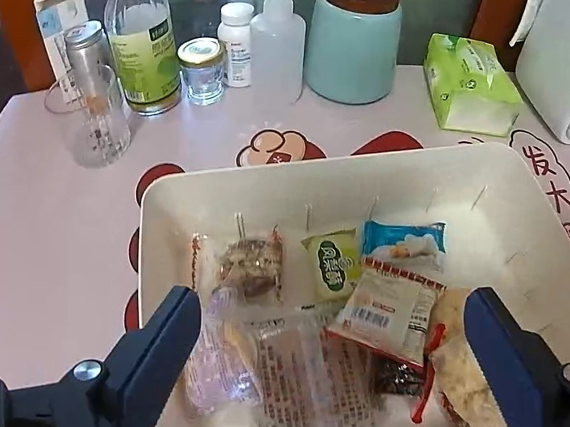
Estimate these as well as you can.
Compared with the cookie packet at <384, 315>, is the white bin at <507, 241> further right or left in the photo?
right
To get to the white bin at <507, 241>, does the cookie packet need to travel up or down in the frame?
up
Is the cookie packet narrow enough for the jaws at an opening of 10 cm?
yes
